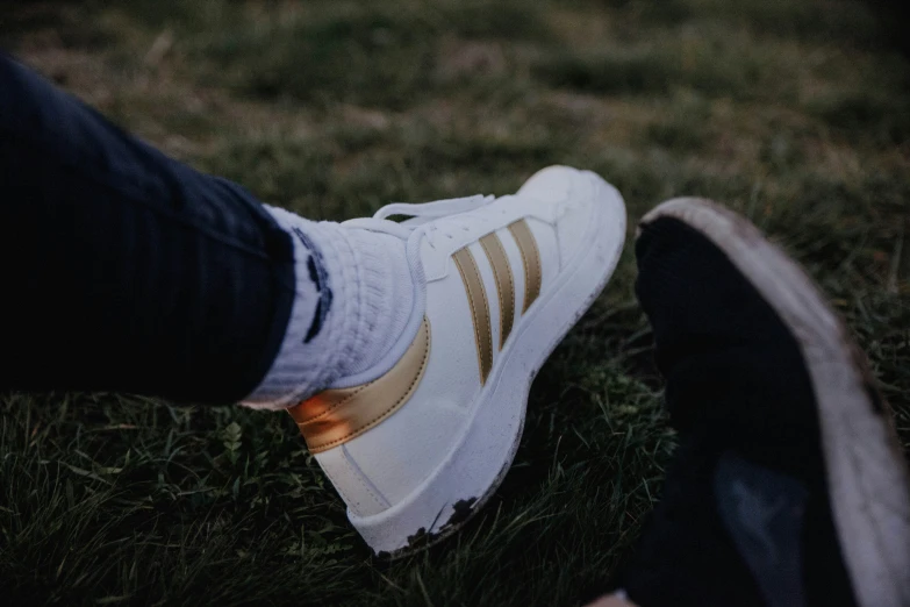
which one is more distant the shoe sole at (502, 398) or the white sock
the shoe sole
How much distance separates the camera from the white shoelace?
roughly 0.493 m
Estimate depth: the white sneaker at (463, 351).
roughly 0.429 m
